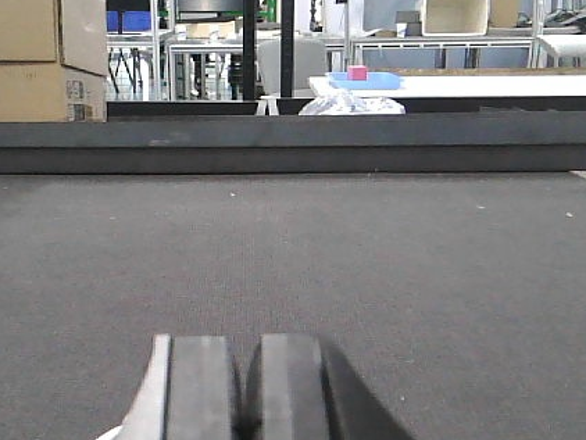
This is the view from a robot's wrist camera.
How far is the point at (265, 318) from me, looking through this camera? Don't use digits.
twenty-two inches

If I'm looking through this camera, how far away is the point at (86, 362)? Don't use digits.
nineteen inches

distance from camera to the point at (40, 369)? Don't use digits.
eighteen inches

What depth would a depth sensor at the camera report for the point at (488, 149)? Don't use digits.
thirty-nine inches

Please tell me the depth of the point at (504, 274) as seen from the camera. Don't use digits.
twenty-five inches

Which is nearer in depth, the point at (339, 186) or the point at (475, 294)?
the point at (475, 294)

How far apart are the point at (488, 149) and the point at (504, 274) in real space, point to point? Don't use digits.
fifteen inches

